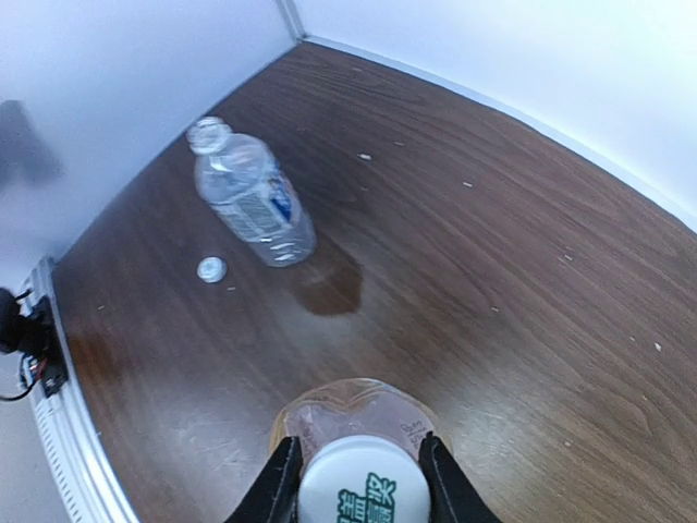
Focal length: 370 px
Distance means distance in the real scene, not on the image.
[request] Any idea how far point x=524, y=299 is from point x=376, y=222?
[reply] 18.3 cm.
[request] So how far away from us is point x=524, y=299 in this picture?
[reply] 33.7 cm.
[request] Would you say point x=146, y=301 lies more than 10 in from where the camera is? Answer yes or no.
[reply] Yes.
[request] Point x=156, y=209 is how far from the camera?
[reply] 53.1 cm.
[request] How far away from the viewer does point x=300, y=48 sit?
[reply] 66.0 cm.
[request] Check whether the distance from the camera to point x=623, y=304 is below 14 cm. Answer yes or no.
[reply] No.
